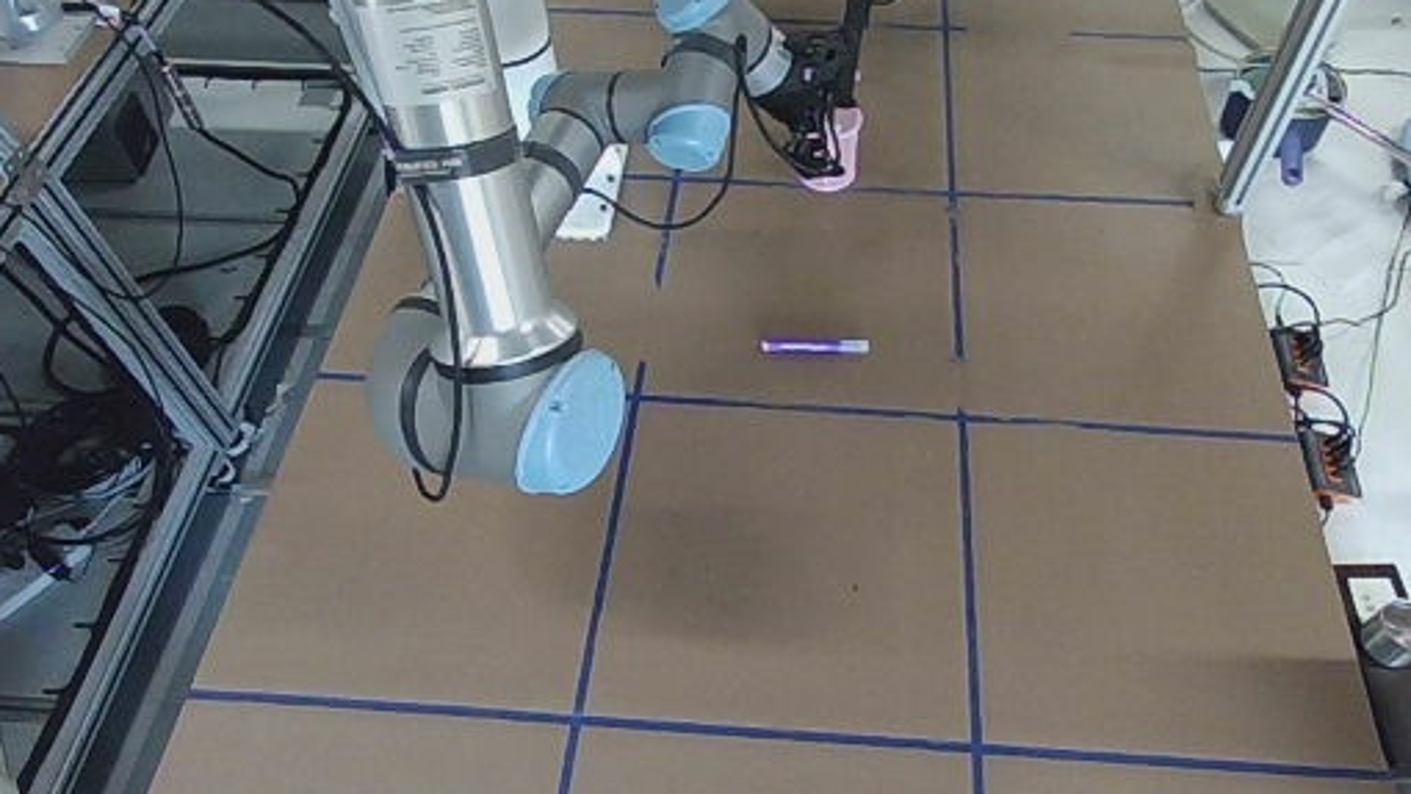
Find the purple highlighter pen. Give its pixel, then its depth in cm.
(776, 344), 129.0 cm
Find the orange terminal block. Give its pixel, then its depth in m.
(1326, 449), 1.289 m
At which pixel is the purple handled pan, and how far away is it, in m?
(1310, 128), 1.622 m
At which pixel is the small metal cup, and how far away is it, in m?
(1398, 634), 1.085 m
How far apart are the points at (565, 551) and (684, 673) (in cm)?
19.9
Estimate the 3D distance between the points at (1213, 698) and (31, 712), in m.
1.901
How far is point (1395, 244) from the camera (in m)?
1.550
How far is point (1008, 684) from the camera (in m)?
1.045
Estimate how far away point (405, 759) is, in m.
1.001
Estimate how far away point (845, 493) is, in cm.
117.6
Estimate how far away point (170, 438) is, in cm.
204.0
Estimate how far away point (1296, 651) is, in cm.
106.4
